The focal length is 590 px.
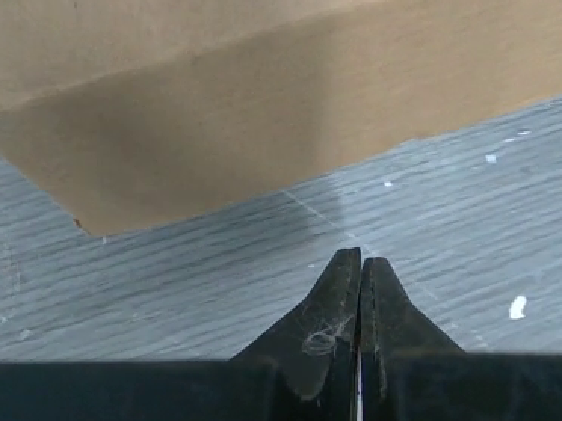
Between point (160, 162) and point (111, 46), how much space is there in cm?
3.1

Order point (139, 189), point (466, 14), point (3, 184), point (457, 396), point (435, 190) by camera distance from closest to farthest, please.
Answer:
point (457, 396), point (466, 14), point (139, 189), point (3, 184), point (435, 190)

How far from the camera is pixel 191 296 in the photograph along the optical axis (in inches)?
6.71

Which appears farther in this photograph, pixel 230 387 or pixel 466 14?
pixel 466 14

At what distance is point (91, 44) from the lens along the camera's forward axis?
0.279 feet

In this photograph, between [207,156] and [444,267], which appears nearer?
[207,156]

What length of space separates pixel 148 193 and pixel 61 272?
0.051 m

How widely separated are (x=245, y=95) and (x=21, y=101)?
34 mm

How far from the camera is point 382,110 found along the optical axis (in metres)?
0.123

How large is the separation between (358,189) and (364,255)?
0.021 metres

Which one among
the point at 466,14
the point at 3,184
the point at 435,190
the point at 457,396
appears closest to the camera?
the point at 457,396

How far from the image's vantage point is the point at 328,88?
0.354 ft

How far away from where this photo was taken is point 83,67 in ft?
0.284

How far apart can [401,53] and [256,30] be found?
0.030 meters

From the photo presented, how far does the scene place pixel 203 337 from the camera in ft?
0.576

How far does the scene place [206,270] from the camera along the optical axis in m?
0.169

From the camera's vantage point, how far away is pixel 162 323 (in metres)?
0.171

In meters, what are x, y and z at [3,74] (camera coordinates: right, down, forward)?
(-0.037, -0.019, 0.085)

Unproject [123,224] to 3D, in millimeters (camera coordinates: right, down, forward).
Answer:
(-33, 3, 133)

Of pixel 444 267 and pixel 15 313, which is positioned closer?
pixel 15 313

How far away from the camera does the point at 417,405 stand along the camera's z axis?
0.111ft

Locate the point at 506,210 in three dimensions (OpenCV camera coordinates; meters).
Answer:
(0.073, 0.000, 0.183)

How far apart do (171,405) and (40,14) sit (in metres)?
0.066
